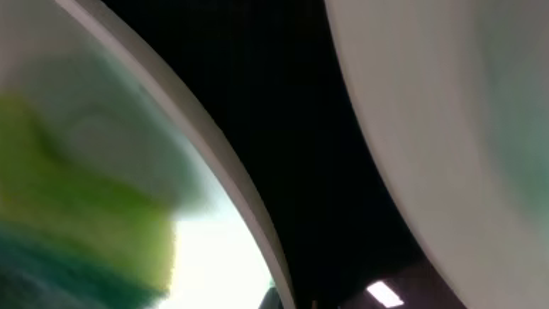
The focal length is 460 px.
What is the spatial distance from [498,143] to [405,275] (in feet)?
0.112

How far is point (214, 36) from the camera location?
8.1 cm

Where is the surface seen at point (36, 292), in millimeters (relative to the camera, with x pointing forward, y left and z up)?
(119, 61, -35)

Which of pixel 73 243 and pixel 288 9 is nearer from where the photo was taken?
pixel 288 9

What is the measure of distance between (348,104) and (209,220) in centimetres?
4.0

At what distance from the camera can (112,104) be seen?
0.309ft

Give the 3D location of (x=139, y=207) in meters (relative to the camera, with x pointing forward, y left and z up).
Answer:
(0.102, 0.029, -0.012)

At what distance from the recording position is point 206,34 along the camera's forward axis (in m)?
0.082

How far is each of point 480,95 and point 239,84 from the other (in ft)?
0.135

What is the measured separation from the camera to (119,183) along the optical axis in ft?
0.331

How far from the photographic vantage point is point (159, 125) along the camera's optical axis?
93 mm

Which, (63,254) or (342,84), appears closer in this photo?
(342,84)

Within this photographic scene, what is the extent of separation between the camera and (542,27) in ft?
0.214

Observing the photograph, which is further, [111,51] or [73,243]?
[73,243]

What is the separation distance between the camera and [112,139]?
0.319ft

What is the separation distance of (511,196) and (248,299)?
59mm

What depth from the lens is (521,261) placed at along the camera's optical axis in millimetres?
76

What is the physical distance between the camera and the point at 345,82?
0.248 ft

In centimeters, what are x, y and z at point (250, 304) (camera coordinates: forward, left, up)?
(10.4, 0.5, -3.4)

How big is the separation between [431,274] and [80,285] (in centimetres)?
8.3

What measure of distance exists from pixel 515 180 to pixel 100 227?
0.087 meters
